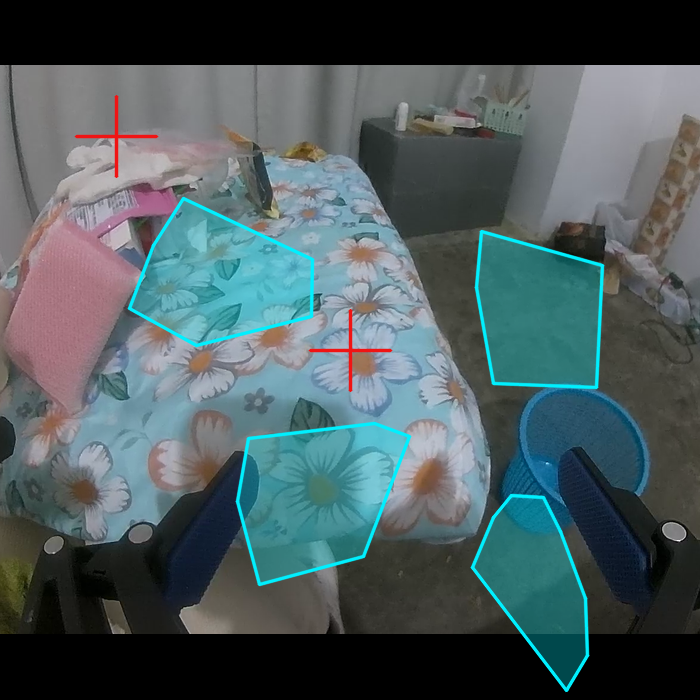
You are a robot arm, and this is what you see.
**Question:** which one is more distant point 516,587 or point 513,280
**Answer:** point 513,280

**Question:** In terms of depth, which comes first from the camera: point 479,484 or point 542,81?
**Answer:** point 479,484

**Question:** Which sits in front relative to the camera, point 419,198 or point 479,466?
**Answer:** point 479,466

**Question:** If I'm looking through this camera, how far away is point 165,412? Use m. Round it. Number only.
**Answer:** 0.21

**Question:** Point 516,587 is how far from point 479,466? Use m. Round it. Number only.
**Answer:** 0.53

